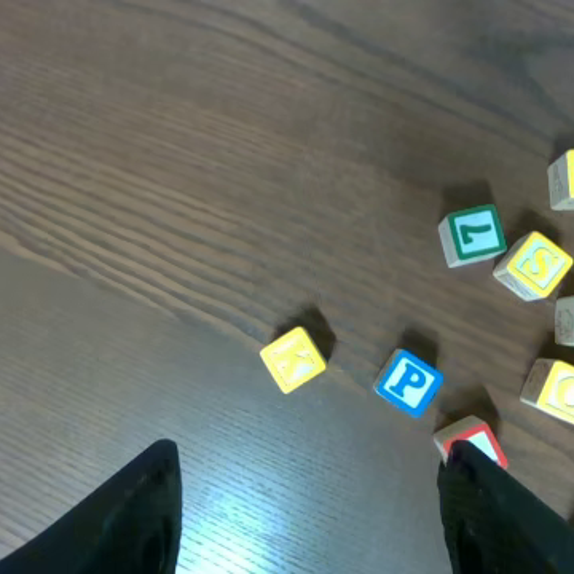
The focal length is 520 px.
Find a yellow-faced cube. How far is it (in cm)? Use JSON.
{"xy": [294, 361], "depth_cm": 31.1}
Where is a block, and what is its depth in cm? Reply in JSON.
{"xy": [531, 270], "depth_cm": 30.8}
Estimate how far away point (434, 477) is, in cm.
32.8
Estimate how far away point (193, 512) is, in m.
0.335
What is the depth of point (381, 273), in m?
0.344
